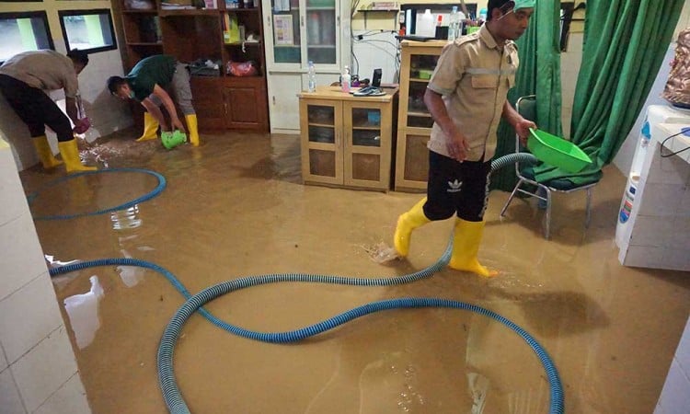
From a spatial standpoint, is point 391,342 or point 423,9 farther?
point 423,9

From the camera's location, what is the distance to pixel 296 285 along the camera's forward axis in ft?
7.90

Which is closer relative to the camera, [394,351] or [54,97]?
[394,351]

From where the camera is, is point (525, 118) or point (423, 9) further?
point (423, 9)

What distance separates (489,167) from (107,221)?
252cm

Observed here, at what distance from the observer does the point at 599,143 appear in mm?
3020

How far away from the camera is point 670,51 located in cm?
339

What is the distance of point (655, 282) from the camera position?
2.44 m

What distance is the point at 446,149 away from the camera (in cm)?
210

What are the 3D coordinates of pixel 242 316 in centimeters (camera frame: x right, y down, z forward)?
(-49, 52, 218)

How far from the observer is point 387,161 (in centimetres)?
351

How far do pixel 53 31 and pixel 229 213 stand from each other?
9.06 feet

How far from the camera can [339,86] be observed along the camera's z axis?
3.82 m

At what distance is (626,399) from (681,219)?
1245 millimetres

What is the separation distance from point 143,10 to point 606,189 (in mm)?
4935

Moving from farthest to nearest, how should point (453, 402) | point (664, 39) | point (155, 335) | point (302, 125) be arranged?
point (302, 125) → point (664, 39) → point (155, 335) → point (453, 402)

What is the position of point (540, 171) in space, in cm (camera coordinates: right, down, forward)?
(128, -23, 297)

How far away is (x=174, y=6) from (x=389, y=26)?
2311 mm

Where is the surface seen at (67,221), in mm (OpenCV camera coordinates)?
(-1898, 98, 3113)

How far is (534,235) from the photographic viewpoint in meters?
2.94

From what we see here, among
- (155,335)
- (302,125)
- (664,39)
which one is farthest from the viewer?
(302,125)

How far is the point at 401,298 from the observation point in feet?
7.39

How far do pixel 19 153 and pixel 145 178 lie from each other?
3.99 ft
